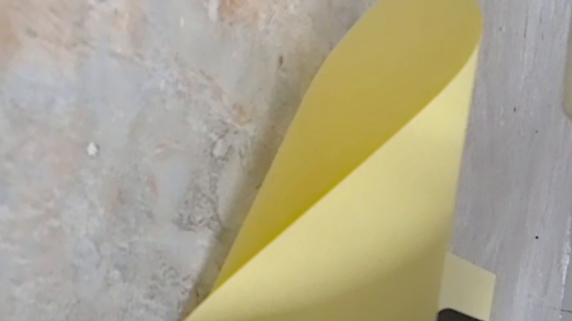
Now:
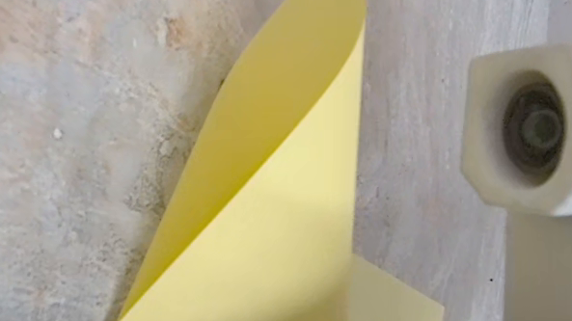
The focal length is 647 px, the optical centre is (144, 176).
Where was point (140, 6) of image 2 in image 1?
out of view
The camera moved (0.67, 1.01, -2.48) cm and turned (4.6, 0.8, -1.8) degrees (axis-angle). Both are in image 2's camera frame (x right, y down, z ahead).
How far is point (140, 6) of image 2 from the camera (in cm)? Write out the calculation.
Same point in image 1: out of view, so can't triangulate
Depth by eye ≈ 12.3 cm
